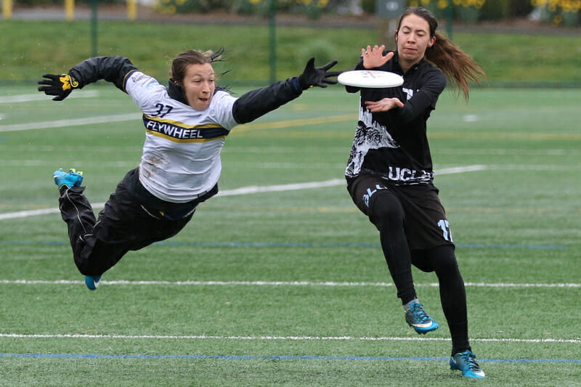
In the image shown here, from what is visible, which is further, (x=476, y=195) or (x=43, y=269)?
(x=476, y=195)

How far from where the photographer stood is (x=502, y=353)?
40.8 feet

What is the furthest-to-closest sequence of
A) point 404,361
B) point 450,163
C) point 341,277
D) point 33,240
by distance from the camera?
point 450,163
point 33,240
point 341,277
point 404,361

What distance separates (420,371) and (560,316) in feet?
9.71

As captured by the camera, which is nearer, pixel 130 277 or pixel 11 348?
pixel 11 348

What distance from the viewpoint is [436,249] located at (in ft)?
36.8

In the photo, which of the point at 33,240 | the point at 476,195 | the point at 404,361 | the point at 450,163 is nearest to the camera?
the point at 404,361

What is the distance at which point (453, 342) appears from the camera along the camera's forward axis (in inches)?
450

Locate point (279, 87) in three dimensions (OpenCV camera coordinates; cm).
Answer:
(-6, -56, 1087)

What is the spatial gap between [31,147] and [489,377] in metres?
27.3

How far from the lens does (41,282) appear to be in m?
16.7

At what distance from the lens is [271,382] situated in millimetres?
11133

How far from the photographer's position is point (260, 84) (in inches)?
2473

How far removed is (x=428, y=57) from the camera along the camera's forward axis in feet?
39.5

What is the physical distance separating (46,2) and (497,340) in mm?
67479

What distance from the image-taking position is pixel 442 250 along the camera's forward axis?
1121cm

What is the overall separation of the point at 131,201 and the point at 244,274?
16.8 feet

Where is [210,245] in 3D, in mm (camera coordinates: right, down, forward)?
(-776, 503, 20109)

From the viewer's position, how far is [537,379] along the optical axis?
1125cm

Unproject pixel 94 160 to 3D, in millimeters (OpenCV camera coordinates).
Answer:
(-3203, -535, 33719)

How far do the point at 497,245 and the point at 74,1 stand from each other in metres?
56.4

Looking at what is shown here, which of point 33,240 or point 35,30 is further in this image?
point 35,30

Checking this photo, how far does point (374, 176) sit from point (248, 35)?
6222cm
